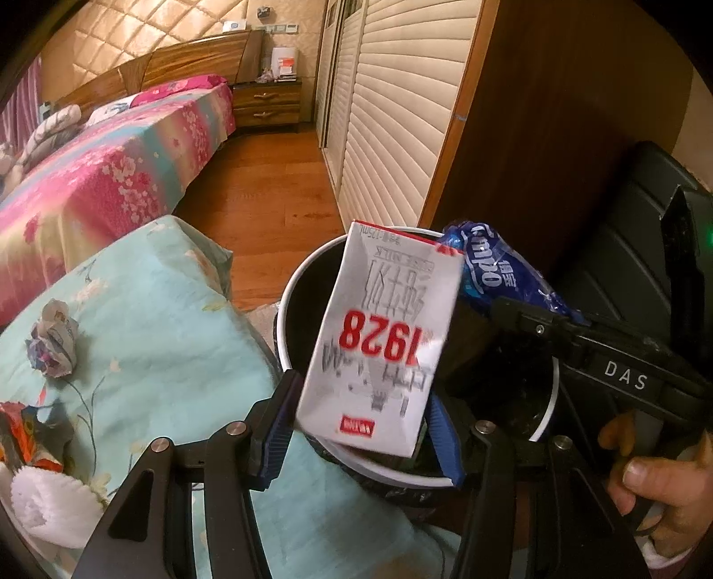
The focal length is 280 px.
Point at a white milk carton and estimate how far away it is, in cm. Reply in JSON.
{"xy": [379, 339], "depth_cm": 10.1}
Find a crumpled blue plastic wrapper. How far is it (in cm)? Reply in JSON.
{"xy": [495, 272], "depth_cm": 14.0}
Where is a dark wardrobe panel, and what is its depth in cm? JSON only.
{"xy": [557, 134], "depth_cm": 24.8}
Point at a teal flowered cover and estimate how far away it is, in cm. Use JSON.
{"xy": [156, 334], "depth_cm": 15.9}
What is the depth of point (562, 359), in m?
0.107
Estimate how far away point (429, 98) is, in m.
0.335
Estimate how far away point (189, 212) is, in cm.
101.9
